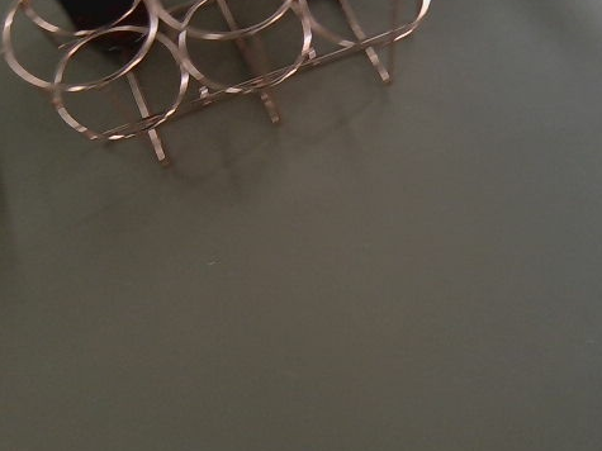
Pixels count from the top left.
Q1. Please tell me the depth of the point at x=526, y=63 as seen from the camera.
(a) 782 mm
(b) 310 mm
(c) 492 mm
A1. c

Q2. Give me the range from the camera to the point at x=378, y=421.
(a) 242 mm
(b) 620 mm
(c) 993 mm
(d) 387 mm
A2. d

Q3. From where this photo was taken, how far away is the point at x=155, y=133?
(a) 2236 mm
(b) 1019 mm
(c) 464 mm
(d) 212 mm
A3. c

